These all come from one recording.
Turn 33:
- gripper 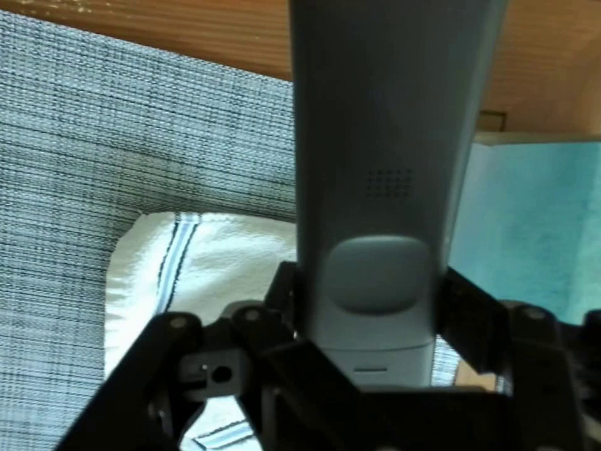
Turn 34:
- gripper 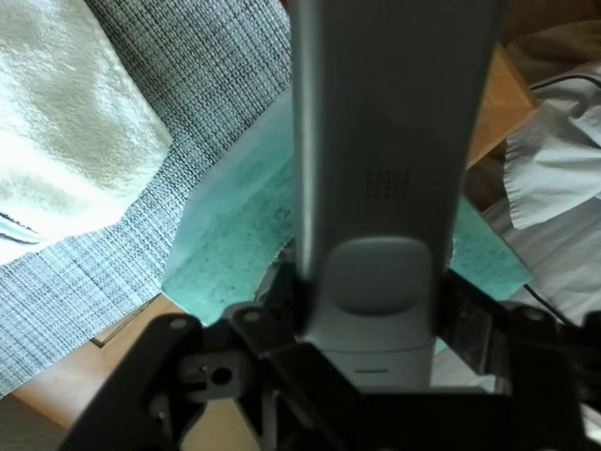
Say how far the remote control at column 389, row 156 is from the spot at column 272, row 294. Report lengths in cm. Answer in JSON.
{"value_cm": 5.3}

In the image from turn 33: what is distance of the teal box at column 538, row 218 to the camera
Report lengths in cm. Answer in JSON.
{"value_cm": 24.0}

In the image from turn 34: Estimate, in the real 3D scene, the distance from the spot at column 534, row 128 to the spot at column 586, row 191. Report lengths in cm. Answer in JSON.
{"value_cm": 8.9}

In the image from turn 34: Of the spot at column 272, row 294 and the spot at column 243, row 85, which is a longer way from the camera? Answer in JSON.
{"value": "spot at column 243, row 85"}

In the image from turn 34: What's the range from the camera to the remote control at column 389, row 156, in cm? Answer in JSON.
{"value_cm": 12.1}

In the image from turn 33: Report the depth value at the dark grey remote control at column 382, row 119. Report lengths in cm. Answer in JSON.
{"value_cm": 12.2}

